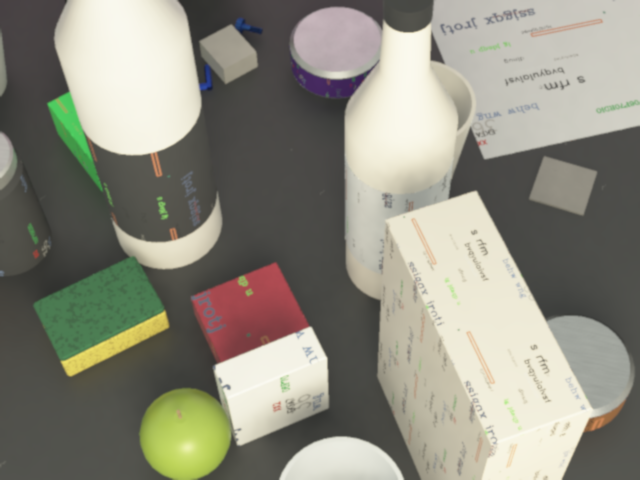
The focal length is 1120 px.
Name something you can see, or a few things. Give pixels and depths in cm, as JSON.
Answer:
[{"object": "bottle", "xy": [395, 139], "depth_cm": 72.4}, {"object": "tile", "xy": [563, 185], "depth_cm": 94.4}]

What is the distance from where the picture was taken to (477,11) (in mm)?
1055

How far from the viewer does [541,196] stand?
938mm

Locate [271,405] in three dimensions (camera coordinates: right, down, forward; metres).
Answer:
(-0.034, 0.118, 0.794)

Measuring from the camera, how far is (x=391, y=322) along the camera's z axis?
0.743m

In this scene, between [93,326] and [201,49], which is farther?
[201,49]

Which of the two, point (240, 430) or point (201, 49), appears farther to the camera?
point (201, 49)

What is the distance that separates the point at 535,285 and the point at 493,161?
0.412 feet

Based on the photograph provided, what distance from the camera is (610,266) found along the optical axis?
90.3 centimetres

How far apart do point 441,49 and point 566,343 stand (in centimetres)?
33.1

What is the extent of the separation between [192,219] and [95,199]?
124mm

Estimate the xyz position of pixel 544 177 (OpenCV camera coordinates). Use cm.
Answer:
(19.0, -5.3, 94.9)

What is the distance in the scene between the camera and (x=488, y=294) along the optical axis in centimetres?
64.0

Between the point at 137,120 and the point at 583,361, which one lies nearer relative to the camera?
the point at 137,120

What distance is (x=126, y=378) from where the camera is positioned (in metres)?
0.859

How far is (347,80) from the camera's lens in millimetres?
978

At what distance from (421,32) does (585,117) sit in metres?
0.362

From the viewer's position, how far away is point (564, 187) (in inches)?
37.11
